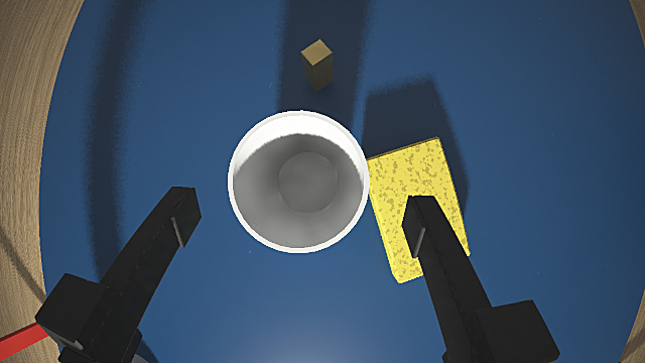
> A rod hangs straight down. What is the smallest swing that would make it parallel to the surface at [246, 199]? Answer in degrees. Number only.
9
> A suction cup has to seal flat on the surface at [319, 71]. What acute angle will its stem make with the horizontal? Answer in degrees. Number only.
0
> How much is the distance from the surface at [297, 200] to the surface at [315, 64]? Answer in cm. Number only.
11.1
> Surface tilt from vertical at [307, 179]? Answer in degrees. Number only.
90
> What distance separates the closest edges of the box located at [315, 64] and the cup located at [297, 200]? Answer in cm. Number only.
4.2
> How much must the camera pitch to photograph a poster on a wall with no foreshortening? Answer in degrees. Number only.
88
